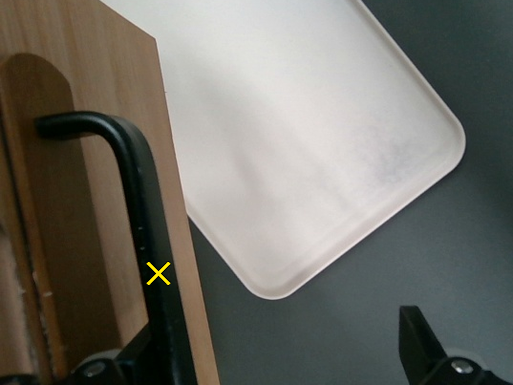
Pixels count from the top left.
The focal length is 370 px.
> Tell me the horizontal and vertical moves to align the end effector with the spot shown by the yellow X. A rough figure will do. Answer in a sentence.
That's 4 centimeters left and 3 centimeters up.
